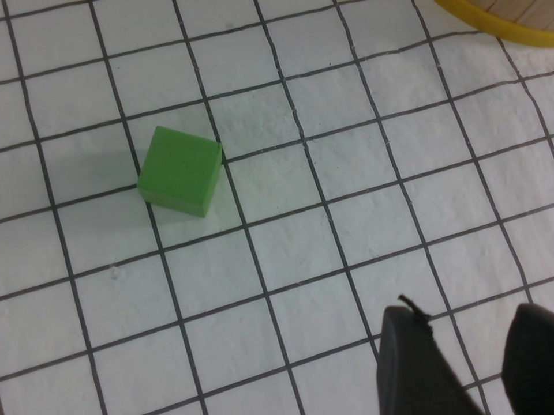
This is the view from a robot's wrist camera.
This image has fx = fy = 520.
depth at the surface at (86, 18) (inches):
12.3
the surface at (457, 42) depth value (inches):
13.4
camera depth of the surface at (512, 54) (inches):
13.5
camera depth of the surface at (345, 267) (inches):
11.7
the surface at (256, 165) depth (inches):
12.0
